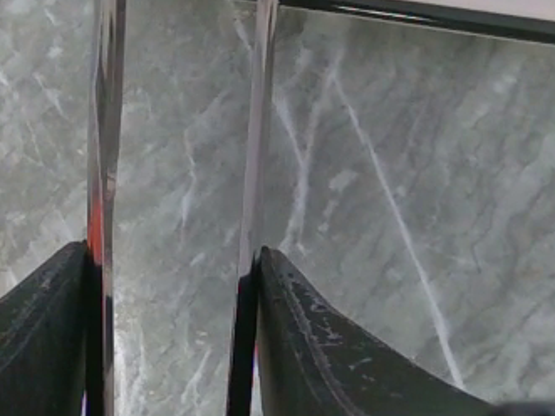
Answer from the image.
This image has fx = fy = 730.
How far does the camera sit from pixel [44, 126]? Measure in centimeters.
Answer:
22.6 cm
How far does the camera sit from pixel [180, 274]? Measure in centimeters.
Answer:
23.1 cm
How far does the camera sit from pixel [294, 250]? Measure in centimeters.
Answer:
23.2 cm
